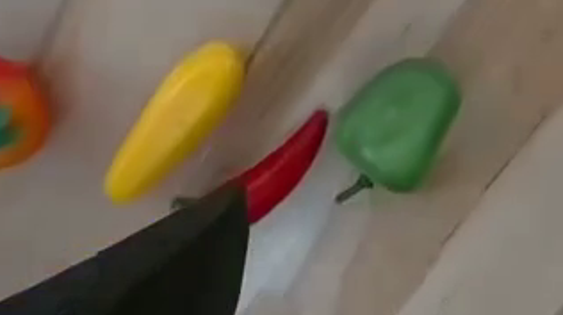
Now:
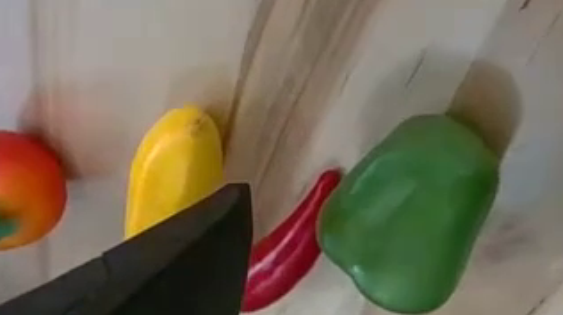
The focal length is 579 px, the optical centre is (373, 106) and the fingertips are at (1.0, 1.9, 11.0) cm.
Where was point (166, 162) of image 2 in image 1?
[197, 85]
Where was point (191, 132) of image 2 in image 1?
[226, 61]
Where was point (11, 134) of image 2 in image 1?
[10, 62]
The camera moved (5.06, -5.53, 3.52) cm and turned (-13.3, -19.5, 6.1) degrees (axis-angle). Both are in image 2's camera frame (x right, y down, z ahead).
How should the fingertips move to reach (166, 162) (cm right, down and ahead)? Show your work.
Match in image 1: (197, 85)
Lens distortion: small
Corrected for the turn = (197, 85) rotated by (13.3, 19.5, -6.1) degrees = (389, -42)
Parallax in x = 389 - 166 = 223 px
Pixels from centre = 389 - 373 = 16 px
Depth = (focal length * move right - pixels from centre * move ahead) / parallax = (579 * 5.06 - 16 * 3.52) / 223 = (2929.74 - 56.32) / 223 = 2873.42 / 223 = 12.9 cm
Right of the camera = (x - centre x) * depth / focal length = (166 - 373) * 12.9 / 579 = -4.6 cm
Down from the camera = (y - centre y) * depth / focal length = (162 - 106) * 12.9 / 579 = 1.2 cm
From the fingertips = (right, down, depth) - fingertips = (-4.6, 1.2, 12.9) - (1.0, 1.9, 11.0) = (-5.6, -0.7, 1.9) cm
Is that point where the fingertips would close? no
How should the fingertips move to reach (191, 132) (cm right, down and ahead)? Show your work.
Match in image 1: (226, 61)
Lens distortion: small
Corrected for the turn = (226, 61) rotated by (13.3, 19.5, -6.1) degrees = (413, -71)
Parallax in x = 413 - 191 = 222 px
Pixels from centre = 413 - 373 = 40 px
Depth = (focal length * move right - pixels from centre * move ahead) / parallax = (579 * 5.06 - 40 * 3.52) / 222 = (2929.74 - 140.8) / 222 = 2788.94 / 222 = 12.6 cm
Right of the camera = (x - centre x) * depth / focal length = (191 - 373) * 12.6 / 579 = -4.0 cm
Down from the camera = (y - centre y) * depth / focal length = (132 - 106) * 12.6 / 579 = 0.6 cm
From the fingertips = (right, down, depth) - fingertips = (-4.0, 0.6, 12.6) - (1.0, 1.9, 11.0) = (-5.0, -1.3, 1.6) cm
Is that point where the fingertips would close? no
